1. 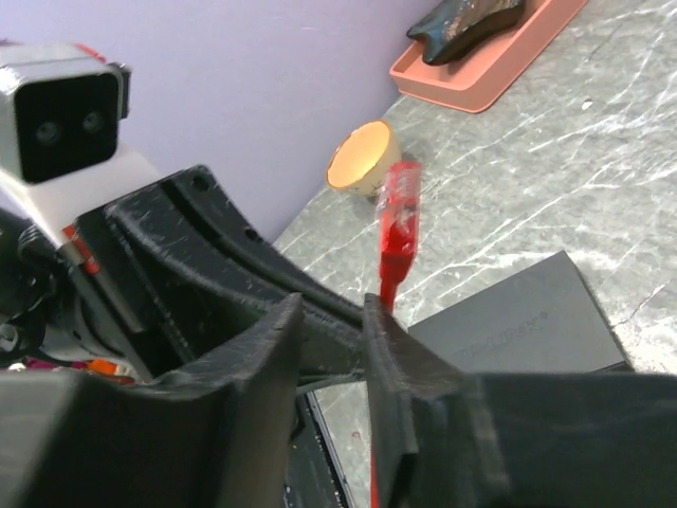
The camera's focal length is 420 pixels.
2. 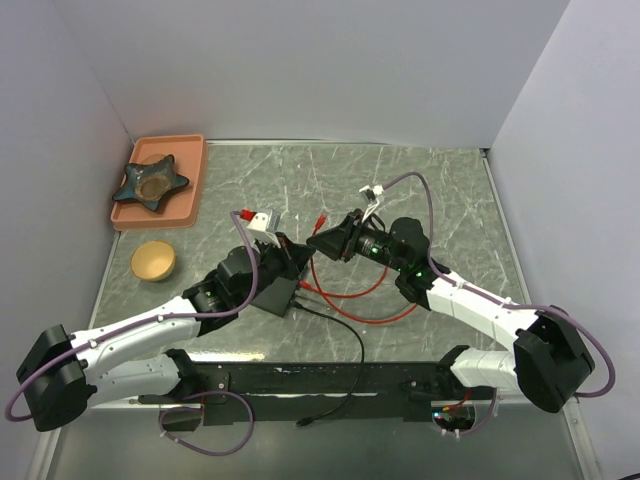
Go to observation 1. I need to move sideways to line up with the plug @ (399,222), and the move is 2 centimetres to the right.
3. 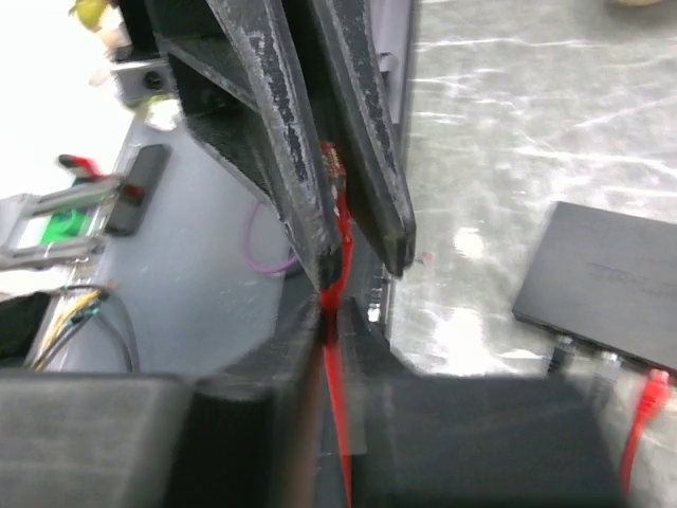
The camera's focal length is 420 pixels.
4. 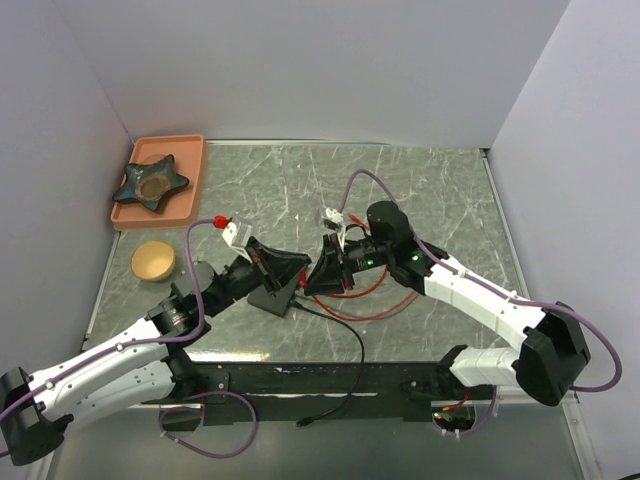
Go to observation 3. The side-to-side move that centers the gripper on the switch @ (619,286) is 20 centimetres to the right.
